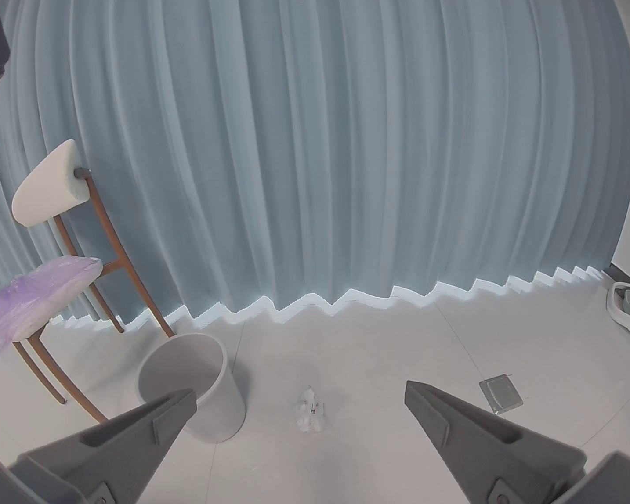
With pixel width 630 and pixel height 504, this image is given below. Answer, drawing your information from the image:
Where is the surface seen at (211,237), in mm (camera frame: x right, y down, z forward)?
(-343, -54, 714)

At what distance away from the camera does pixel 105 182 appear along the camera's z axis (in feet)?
1.973

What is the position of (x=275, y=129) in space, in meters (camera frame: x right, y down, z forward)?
(-0.111, -0.364, 0.632)

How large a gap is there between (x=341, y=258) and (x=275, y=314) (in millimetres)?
350

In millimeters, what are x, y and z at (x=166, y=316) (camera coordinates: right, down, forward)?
(-690, 287, 901)

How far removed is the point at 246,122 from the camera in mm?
568

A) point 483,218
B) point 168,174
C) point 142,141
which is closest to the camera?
point 142,141

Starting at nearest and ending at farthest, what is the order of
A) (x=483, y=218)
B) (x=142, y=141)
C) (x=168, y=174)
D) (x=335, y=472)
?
(x=335, y=472)
(x=142, y=141)
(x=168, y=174)
(x=483, y=218)

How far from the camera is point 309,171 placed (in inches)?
28.26

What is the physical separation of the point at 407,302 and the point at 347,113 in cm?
74.3

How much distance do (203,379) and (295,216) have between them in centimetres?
60.5

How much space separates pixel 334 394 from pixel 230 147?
0.812m

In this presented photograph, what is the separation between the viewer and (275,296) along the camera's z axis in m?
0.846

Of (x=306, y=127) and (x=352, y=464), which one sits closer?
(x=352, y=464)

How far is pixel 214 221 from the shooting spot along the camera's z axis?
709 millimetres

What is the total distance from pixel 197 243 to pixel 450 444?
2.997ft

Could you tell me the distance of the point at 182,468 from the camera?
0.355 meters

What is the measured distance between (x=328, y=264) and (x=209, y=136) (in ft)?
1.885

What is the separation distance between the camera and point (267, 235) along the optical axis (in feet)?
2.370

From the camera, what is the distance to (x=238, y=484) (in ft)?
1.113

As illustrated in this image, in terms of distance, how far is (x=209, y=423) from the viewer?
381 millimetres

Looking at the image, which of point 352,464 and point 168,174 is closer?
point 352,464

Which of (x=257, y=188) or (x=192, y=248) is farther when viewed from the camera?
(x=192, y=248)
